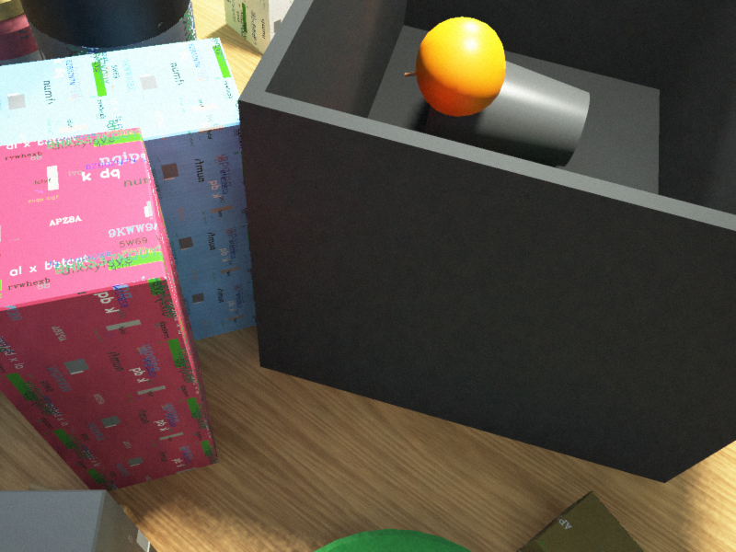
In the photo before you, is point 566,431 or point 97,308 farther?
point 566,431

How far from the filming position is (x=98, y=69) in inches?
11.52

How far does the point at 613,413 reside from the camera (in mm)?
348

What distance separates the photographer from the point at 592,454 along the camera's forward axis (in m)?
0.40

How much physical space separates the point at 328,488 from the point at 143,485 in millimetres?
105

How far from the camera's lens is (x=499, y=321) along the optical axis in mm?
305

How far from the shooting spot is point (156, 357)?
0.849 ft

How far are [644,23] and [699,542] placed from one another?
0.41m

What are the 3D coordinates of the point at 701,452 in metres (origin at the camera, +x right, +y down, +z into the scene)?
(0.182, 0.096, 0.357)

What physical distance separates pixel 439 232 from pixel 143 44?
19.7 centimetres

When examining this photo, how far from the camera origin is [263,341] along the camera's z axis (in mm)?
387

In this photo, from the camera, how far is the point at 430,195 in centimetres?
24.9

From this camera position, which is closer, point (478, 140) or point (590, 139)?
point (478, 140)

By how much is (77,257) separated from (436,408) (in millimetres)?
244

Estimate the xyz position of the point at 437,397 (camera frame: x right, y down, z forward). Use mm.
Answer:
(41, 72, 387)

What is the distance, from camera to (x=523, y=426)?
38.8cm

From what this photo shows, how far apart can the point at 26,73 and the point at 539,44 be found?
0.46 metres

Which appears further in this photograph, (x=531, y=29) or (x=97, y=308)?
(x=531, y=29)

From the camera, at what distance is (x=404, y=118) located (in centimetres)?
55.1

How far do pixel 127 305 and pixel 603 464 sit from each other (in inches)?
12.07

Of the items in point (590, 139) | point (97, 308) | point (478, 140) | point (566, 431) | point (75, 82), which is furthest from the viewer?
point (590, 139)

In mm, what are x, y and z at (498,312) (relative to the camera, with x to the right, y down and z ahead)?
(59, 17, 299)

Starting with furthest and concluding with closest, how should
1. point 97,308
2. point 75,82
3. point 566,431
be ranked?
1. point 566,431
2. point 75,82
3. point 97,308
